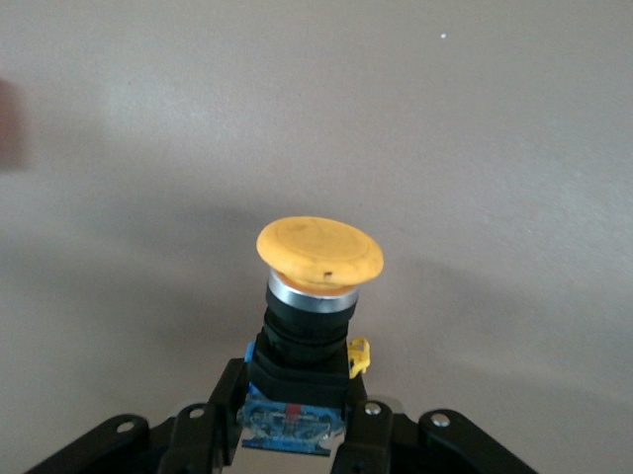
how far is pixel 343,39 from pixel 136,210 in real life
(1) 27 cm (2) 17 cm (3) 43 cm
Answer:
2
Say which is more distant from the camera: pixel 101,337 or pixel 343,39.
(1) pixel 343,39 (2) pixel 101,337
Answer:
2
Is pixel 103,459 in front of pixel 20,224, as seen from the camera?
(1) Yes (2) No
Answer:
1
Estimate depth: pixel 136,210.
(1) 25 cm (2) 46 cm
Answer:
1
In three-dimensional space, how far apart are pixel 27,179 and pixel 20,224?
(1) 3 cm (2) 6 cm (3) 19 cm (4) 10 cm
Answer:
1
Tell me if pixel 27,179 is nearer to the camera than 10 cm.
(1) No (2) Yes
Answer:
1
